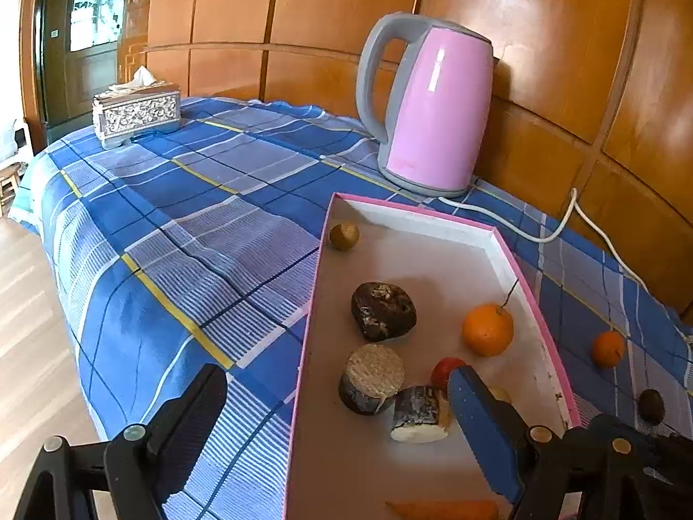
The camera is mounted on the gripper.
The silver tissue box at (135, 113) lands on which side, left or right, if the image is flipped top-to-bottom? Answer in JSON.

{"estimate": "left"}

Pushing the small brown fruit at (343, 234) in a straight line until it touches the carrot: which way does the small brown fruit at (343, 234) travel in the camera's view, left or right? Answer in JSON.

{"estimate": "right"}

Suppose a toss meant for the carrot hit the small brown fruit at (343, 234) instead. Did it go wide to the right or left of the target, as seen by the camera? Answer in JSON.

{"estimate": "left"}

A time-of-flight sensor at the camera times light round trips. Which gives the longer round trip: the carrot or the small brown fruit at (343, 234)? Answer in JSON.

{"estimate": "the small brown fruit"}

